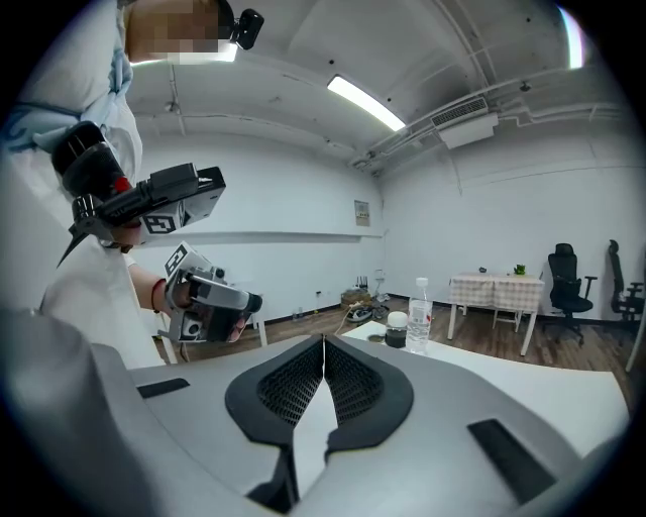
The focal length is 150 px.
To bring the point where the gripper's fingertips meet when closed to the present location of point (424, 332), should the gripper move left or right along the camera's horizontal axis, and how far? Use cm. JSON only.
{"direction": "right", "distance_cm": 28.0}

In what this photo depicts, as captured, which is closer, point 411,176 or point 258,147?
point 258,147

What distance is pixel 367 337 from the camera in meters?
0.500

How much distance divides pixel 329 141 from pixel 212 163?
71.83 inches

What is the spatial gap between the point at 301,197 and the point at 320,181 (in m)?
0.537

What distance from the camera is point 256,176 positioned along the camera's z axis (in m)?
2.026

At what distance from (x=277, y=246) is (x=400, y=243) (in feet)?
8.217

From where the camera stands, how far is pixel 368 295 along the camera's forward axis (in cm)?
300.2

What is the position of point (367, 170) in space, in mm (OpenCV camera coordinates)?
(1036, -2146, 3196)

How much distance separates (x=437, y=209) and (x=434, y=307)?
5.863 ft

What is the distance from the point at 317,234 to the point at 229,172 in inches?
67.78

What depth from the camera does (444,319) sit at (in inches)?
72.63

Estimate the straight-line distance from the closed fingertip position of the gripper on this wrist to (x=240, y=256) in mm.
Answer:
2273

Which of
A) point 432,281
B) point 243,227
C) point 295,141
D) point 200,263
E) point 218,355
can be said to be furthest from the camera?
point 432,281

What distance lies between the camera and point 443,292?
7.616 ft

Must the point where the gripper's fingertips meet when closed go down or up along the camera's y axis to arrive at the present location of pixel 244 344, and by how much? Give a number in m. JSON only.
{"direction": "down", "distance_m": 0.998}

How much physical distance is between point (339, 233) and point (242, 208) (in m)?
1.693

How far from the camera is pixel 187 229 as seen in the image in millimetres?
1579

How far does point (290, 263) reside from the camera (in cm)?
242.2

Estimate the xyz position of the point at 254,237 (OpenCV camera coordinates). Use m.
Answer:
(-1.025, -0.351, 2.139)

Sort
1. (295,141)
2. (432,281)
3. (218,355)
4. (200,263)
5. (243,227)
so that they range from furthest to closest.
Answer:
(432,281) → (295,141) → (243,227) → (218,355) → (200,263)

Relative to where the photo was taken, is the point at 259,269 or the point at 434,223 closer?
the point at 259,269

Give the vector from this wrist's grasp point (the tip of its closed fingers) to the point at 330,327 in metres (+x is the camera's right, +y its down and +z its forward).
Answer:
(0.105, 0.914, 2.011)

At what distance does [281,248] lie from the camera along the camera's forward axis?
7.687ft

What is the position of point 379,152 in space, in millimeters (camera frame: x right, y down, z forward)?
(1059, -2083, 2472)

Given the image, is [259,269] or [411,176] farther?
[411,176]

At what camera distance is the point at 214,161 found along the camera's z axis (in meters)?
1.692
